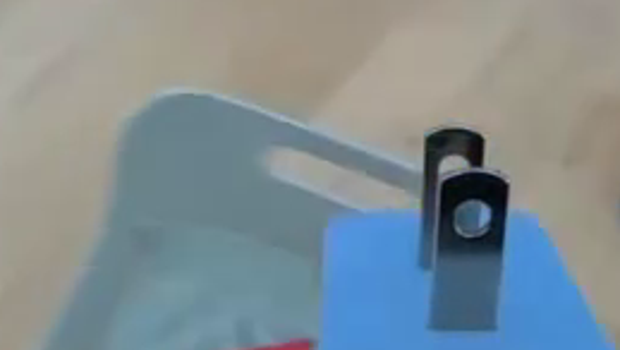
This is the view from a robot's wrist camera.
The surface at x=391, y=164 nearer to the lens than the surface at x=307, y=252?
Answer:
yep
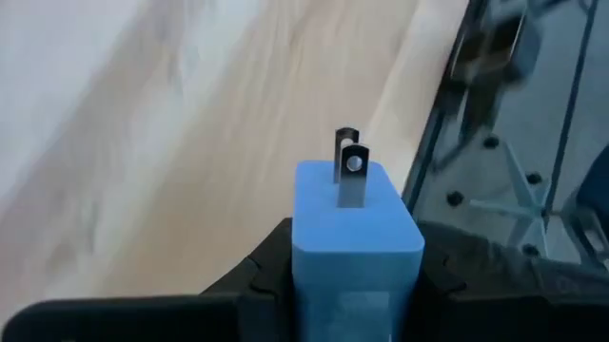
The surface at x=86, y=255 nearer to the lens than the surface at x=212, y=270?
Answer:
yep
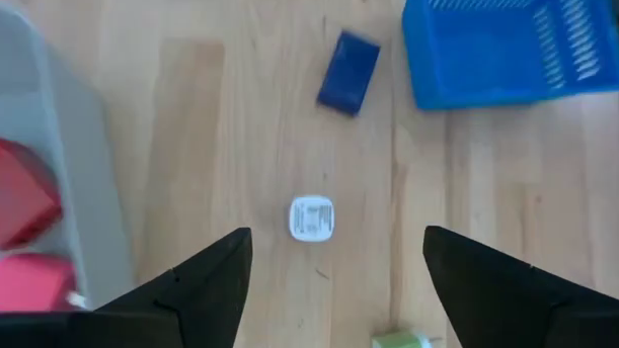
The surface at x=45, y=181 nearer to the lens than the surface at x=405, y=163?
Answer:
yep
